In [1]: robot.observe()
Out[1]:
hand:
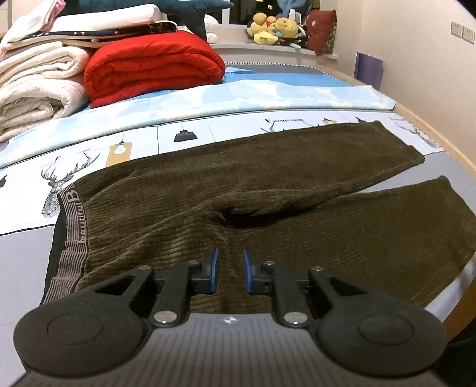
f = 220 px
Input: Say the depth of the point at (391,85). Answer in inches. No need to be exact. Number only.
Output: 43
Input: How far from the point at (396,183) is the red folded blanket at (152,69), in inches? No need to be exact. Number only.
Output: 35
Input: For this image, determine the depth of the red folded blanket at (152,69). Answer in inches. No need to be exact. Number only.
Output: 28
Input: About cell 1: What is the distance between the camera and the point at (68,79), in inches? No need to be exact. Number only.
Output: 24
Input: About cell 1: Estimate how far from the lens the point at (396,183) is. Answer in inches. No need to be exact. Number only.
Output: 16
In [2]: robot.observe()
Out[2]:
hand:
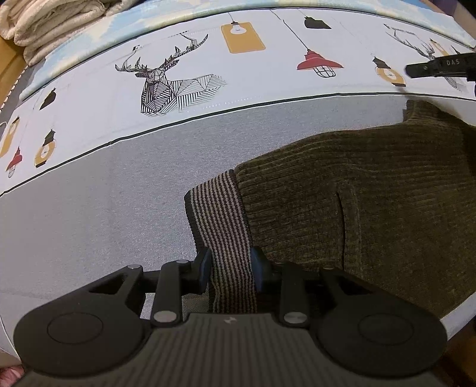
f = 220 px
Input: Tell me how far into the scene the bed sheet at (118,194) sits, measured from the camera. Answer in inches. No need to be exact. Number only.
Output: 9
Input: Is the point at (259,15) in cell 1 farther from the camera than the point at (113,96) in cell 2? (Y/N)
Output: Y
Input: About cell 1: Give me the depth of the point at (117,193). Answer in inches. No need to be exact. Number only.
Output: 14
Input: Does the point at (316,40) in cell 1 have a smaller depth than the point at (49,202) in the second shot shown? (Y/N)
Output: N
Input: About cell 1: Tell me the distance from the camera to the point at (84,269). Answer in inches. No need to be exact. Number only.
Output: 10
